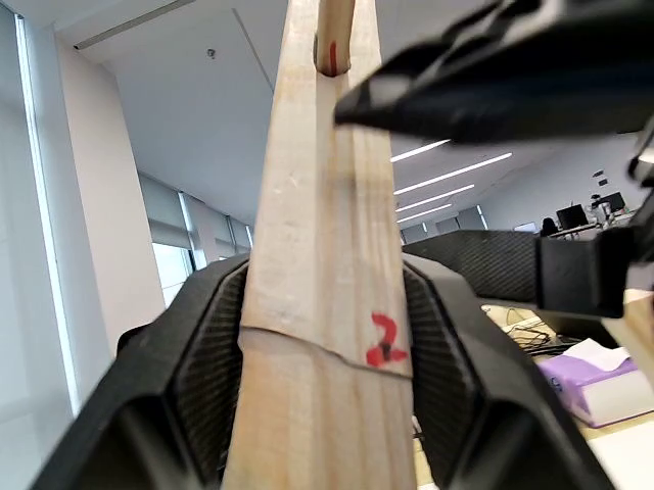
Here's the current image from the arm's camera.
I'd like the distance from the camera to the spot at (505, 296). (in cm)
The depth is 12.6 centimetres.

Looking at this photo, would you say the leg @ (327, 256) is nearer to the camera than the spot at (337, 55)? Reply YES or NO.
YES

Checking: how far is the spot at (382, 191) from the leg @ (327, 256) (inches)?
1.0 inches

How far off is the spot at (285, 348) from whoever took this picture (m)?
I'd estimate 0.065 metres.

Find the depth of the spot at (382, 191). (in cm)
Maybe 8.4 centimetres.

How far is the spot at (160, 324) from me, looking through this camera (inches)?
Depth: 2.4 inches.

